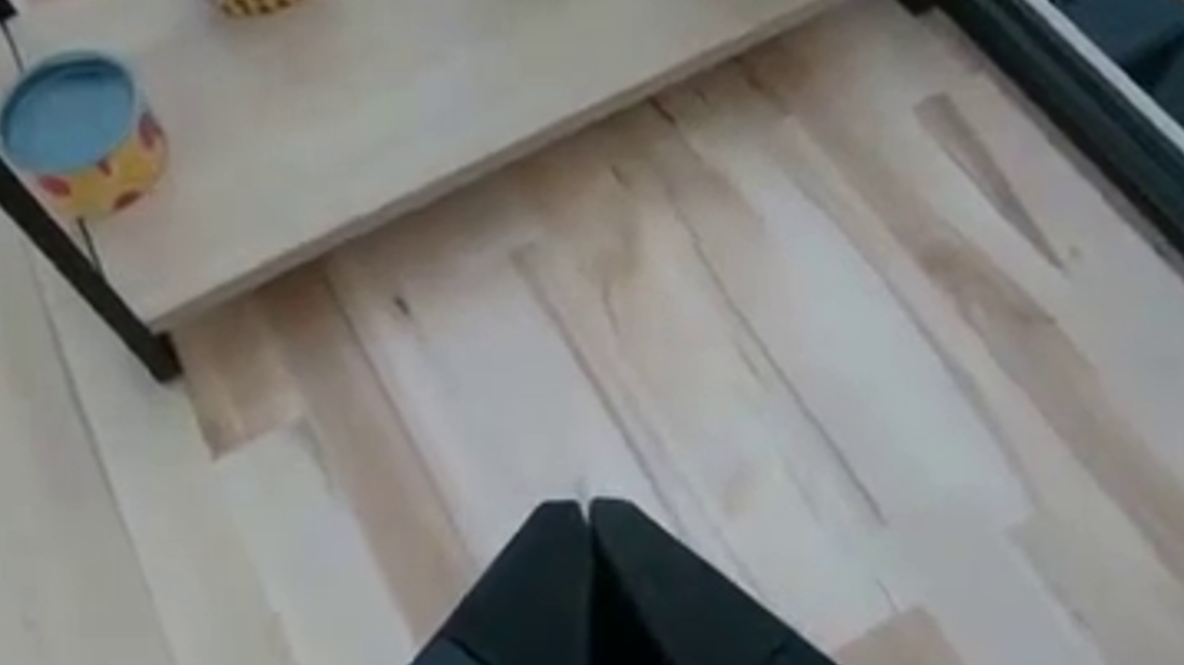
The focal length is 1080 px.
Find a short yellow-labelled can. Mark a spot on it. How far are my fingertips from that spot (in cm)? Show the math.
Where the fingertips would meet: at (584, 552), depth ≈ 10.9 cm
Short yellow-labelled can: at (81, 130), depth ≈ 45.1 cm
Ahead = object depth − fingertip depth = 45.1 − 10.9 = 34.2 cm
Right of the fingertips ≈ -17.8 cm
Down from the fingertips ≈ -11.9 cm
Straight-line distance = √(ahead² + right² + down²) = √(34.2² + (-17.8)² + (-11.9)²) = 40.3 cm
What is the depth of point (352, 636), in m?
0.42
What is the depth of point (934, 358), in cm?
44.3
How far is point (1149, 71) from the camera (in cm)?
86.5
